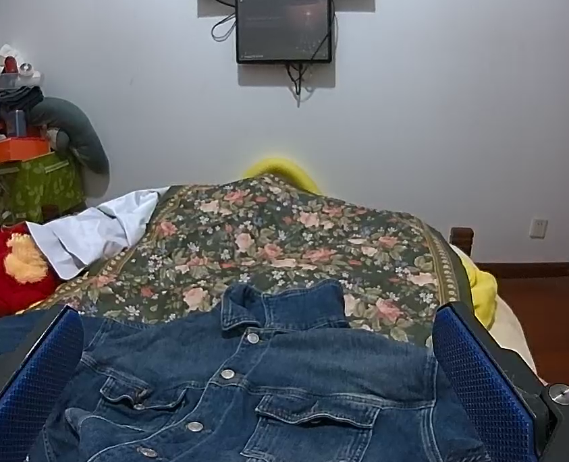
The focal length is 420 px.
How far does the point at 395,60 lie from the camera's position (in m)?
1.595

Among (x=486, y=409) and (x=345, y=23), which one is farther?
(x=345, y=23)

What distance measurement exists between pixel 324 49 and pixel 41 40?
1.488m

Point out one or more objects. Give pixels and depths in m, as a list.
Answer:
- jacket (246, 429): 0.419 m

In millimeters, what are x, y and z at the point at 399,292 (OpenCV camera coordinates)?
(202, 110, 707)

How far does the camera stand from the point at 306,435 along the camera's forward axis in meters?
0.404

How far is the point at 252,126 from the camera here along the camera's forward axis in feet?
5.886

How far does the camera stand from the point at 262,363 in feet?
1.766

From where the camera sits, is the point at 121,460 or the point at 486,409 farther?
the point at 121,460

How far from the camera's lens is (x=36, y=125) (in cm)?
160.4

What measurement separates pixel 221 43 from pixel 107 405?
62.52 inches

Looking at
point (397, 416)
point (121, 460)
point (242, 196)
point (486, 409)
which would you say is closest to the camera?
point (486, 409)

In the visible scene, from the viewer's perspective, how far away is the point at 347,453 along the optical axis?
361mm

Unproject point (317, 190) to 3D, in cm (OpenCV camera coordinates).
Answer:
(14.8, -17.9, 184.7)

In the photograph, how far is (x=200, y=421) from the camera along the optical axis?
42.8cm

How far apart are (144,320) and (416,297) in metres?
0.474

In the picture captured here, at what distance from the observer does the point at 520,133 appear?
5.327 feet

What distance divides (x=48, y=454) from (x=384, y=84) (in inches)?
66.62
